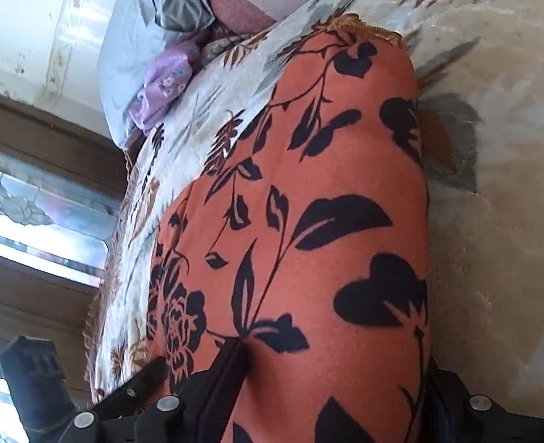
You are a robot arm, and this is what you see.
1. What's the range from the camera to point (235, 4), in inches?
16.4 in, roughly.
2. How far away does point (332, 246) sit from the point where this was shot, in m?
It's about 0.089 m away.
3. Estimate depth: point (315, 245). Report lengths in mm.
The camera is 93 mm from point (315, 245).
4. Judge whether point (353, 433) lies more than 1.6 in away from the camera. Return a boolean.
true
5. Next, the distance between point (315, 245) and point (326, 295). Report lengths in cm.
Straight line: 1.7 cm.
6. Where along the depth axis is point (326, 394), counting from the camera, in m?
It's 0.071 m away.
